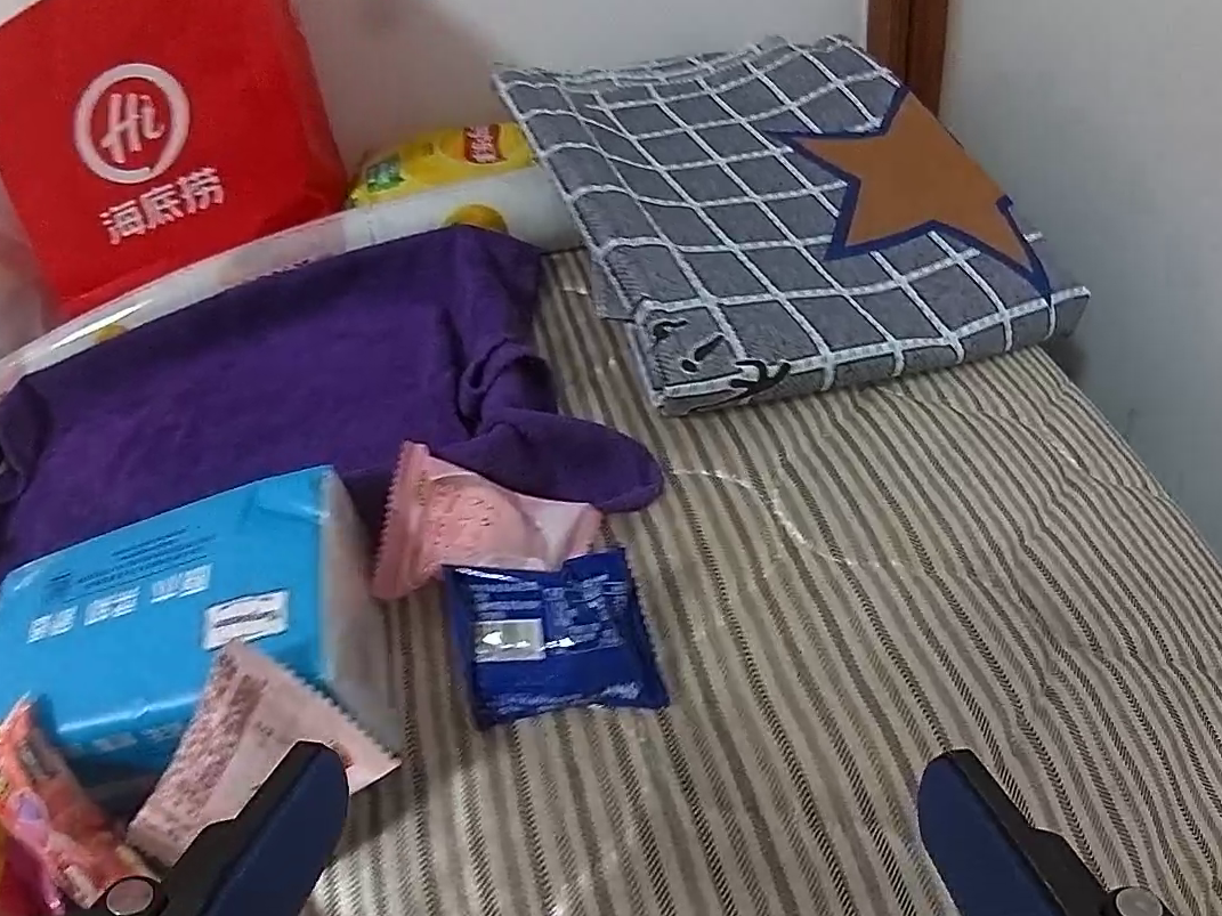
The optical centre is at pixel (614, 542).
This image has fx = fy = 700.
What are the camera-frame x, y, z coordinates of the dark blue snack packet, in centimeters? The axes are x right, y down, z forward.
-2.7, 2.5, 20.3
